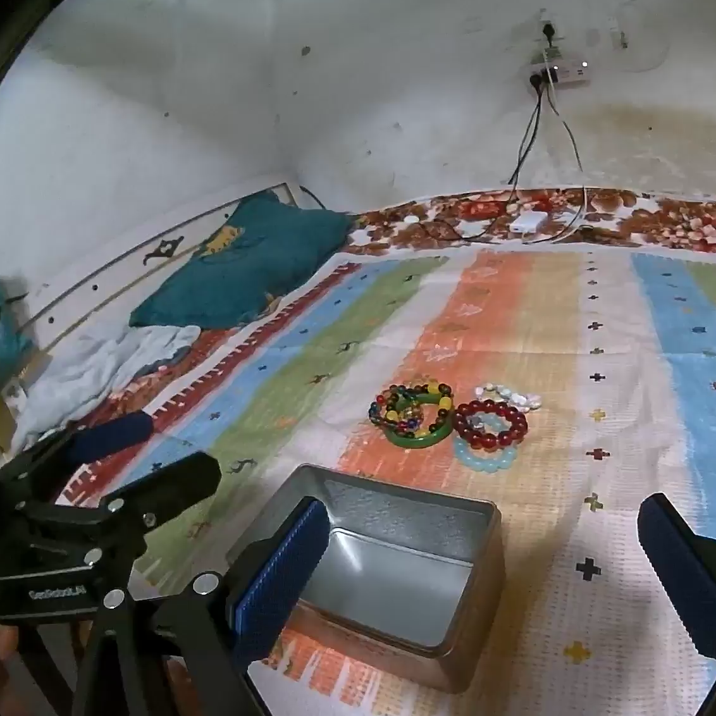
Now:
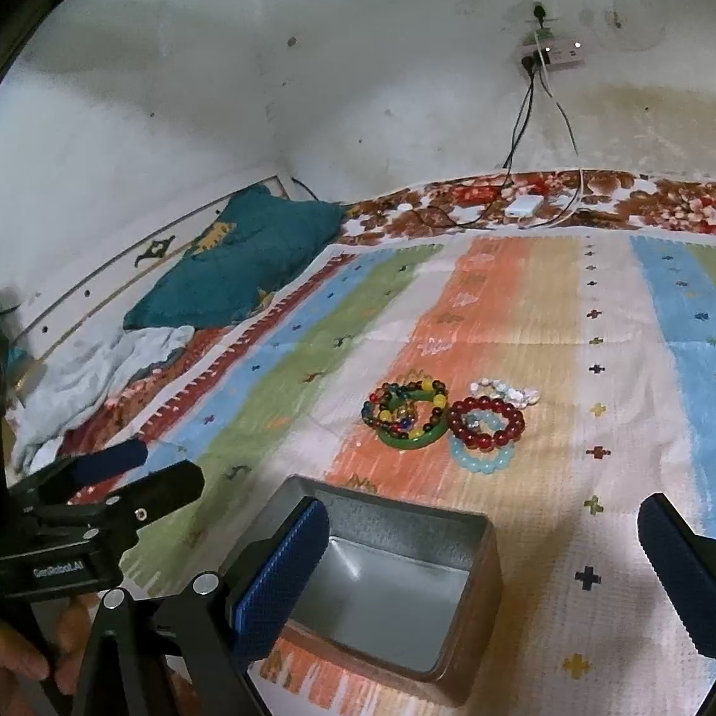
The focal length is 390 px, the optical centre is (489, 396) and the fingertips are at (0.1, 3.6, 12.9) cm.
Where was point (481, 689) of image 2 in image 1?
[482, 677]
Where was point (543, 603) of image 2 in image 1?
[543, 594]
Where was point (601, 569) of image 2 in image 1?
[600, 561]
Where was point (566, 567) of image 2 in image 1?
[566, 559]
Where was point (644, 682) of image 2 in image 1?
[643, 669]
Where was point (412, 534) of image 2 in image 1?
[418, 524]
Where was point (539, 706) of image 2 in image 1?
[541, 690]
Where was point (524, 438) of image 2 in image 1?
[526, 440]
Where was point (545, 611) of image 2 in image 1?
[546, 601]
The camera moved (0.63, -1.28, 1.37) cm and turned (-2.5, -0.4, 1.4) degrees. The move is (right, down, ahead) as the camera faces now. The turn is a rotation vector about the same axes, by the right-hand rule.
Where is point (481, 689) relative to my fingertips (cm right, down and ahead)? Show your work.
In image 1: (482, 677)
Lens distortion: too large to triangulate
Estimated depth ≈ 16.9 cm
Right of the camera ≈ -0.4 cm
Down from the camera ≈ 16.0 cm
From the fingertips = (right, down, depth) − fingertips = (-0.4, 16.0, 16.9) − (0.1, 3.6, 12.9) = (-0.5, 12.4, 4.0) cm
Would the fingertips close on that exact spot? no
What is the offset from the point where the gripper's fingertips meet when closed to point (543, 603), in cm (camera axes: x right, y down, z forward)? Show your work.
In image 1: (543, 594)
Lens distortion: too large to triangulate
Estimated depth ≈ 20.9 cm
Right of the camera ≈ 3.2 cm
Down from the camera ≈ 12.4 cm
From the fingertips = (right, down, depth) − fingertips = (3.2, 12.4, 20.9) − (0.1, 3.6, 12.9) = (3.1, 8.8, 8.0) cm
Would the fingertips close on that exact spot? no
